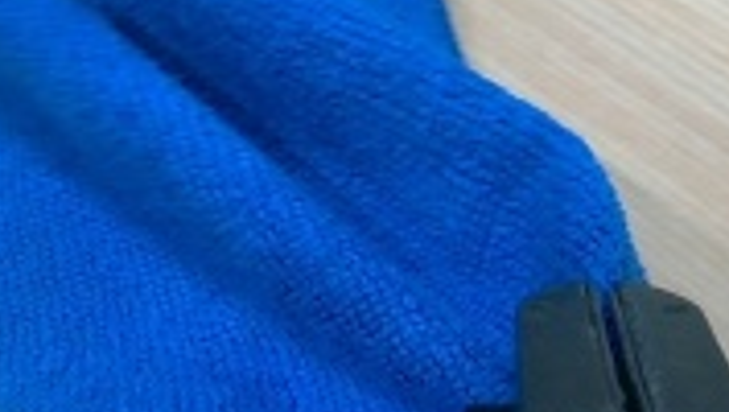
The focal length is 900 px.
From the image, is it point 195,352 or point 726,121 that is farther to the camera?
point 726,121

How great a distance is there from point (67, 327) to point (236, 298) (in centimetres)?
2.5

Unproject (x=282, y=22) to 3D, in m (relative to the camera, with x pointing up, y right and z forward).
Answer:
(0.030, -0.013, 0.159)

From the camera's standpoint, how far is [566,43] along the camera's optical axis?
7.33 inches

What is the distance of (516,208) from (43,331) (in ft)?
0.24

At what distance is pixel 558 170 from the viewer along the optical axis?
0.13 metres

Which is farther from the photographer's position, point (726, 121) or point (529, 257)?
point (726, 121)

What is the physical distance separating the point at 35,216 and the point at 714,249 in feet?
0.38

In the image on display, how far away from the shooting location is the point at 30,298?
0.15m

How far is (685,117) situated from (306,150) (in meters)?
0.07

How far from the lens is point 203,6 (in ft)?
0.57

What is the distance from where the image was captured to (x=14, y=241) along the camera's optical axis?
0.15 metres

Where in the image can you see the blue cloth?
(191, 158)

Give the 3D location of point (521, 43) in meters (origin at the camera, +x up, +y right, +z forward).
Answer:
(0.034, 0.033, 0.188)

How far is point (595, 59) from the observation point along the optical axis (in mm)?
182

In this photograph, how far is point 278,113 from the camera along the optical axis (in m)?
0.16

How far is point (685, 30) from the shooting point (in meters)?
0.18
